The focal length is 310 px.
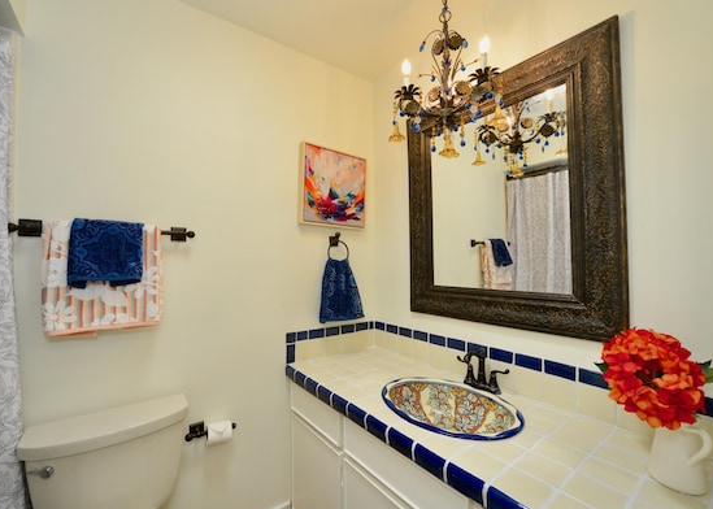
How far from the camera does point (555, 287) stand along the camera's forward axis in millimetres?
1157

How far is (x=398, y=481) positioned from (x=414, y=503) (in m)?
0.07

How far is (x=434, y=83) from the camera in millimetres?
1487

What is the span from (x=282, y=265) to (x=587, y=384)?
1.27 m

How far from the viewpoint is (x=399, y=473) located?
953 millimetres

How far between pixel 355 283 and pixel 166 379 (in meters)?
0.96

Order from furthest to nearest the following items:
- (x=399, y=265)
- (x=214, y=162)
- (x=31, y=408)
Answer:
1. (x=399, y=265)
2. (x=214, y=162)
3. (x=31, y=408)

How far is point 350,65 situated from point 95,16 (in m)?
1.15

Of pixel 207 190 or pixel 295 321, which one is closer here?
pixel 207 190

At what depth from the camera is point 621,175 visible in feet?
3.30

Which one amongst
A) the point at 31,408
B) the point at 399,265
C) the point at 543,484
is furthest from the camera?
the point at 399,265

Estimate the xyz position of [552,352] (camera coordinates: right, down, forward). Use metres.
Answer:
(0.69, 0.35, 1.16)

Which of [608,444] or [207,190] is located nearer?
[608,444]

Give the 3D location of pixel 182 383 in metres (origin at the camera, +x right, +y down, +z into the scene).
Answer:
(-0.72, 0.53, 1.21)

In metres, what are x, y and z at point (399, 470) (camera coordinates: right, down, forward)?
(0.12, 0.66, 0.95)

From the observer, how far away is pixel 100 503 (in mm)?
908

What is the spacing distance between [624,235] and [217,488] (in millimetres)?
1821

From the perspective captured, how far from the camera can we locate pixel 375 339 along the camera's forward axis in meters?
1.85

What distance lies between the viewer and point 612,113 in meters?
1.02

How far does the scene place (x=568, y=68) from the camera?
111 centimetres

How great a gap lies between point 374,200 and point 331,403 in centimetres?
116

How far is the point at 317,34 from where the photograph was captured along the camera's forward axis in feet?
4.83

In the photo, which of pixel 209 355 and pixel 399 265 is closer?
pixel 209 355
